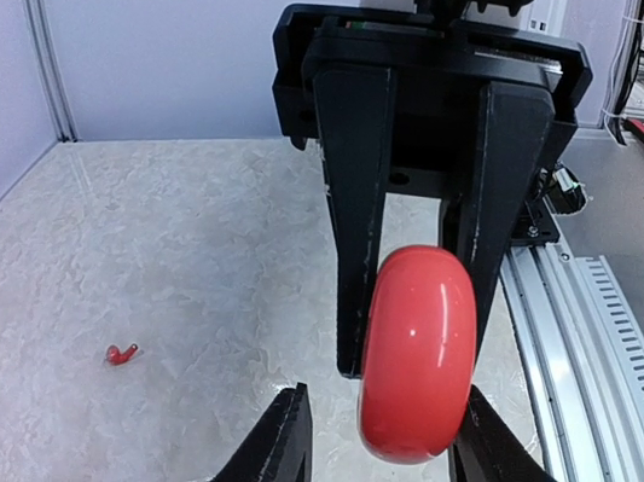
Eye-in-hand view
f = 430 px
1. Does the tiny red plastic earbud near [114, 355] lie closer than 20 centimeters to the tips of the claw?
1. Yes
2. No
2.
